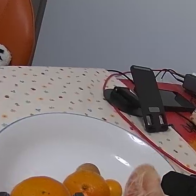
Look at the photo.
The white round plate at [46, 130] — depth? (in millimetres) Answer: 281 mm.
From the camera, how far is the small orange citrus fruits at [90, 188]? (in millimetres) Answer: 209 mm.
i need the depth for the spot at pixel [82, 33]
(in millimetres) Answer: 1460 mm.
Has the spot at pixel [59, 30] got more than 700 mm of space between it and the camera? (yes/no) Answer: Yes.
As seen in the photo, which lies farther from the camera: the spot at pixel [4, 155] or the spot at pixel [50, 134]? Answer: The spot at pixel [50, 134].
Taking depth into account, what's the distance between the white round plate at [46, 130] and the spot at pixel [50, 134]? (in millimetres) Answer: 6 mm.
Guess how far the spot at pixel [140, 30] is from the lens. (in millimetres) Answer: 1152 mm.
